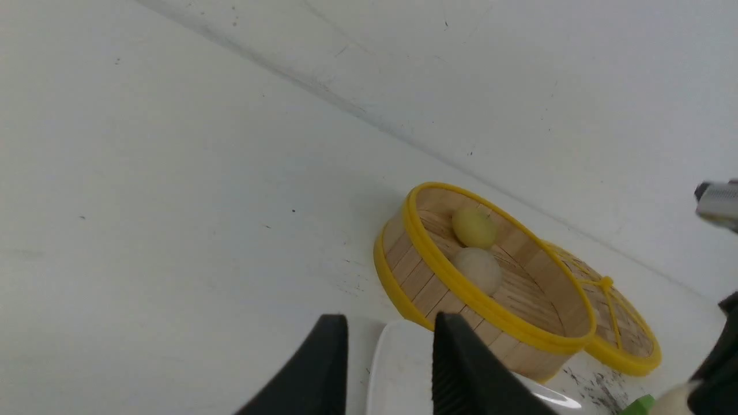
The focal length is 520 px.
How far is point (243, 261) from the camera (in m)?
0.41
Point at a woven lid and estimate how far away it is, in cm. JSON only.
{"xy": [624, 347], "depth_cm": 62.0}
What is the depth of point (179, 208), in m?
0.41
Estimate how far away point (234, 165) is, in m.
0.51
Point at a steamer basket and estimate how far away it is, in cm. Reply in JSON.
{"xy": [539, 343], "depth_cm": 44.6}
